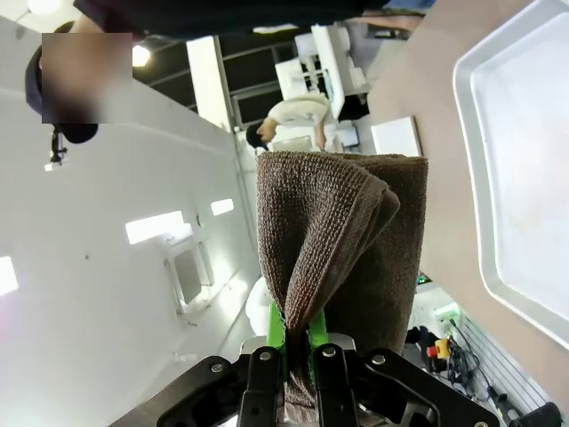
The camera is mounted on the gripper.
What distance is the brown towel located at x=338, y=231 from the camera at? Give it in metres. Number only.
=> 0.11
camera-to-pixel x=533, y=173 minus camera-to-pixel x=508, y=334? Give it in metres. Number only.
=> -0.10
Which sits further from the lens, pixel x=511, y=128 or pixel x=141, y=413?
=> pixel x=511, y=128
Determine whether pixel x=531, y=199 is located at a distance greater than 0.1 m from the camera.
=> Yes.
